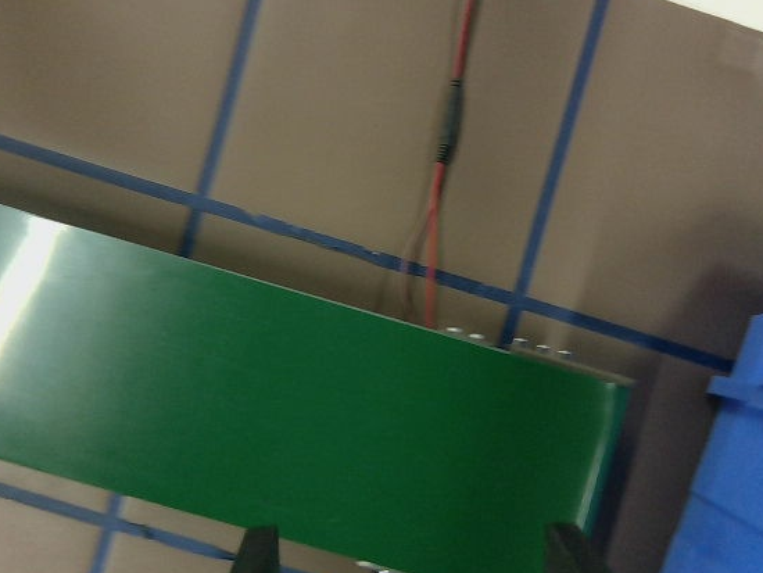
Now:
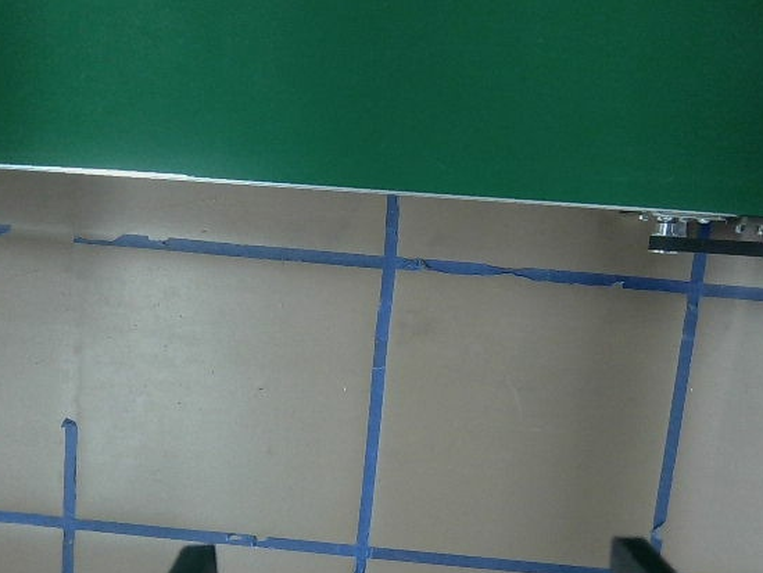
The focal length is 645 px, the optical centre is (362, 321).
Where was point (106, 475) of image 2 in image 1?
out of view
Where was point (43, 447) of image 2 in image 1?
out of view
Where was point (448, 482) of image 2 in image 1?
out of view
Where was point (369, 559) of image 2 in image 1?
out of view
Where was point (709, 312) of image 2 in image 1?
out of view
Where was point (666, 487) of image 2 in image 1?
out of view
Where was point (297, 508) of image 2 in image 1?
out of view
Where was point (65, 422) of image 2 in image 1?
out of view
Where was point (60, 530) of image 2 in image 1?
out of view
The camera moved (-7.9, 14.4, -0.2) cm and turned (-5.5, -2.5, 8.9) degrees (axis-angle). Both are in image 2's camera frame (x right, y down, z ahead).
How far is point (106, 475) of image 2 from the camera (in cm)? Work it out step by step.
In image 1: out of view, so can't triangulate
Depth ≈ 53.3 cm
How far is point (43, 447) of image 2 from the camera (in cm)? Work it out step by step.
In image 1: out of view, so can't triangulate
Depth ≈ 53.2 cm
